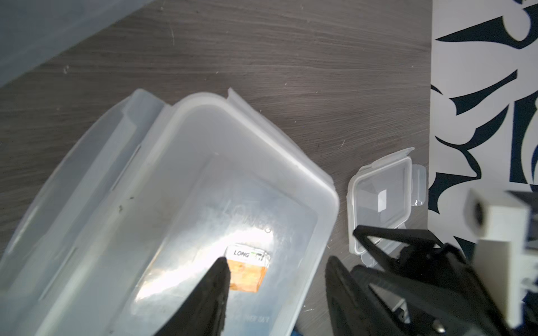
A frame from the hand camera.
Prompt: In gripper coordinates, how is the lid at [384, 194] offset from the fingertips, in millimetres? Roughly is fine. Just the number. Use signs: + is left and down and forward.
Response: -224, 139, 251

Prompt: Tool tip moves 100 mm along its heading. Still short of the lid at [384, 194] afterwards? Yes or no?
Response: Yes

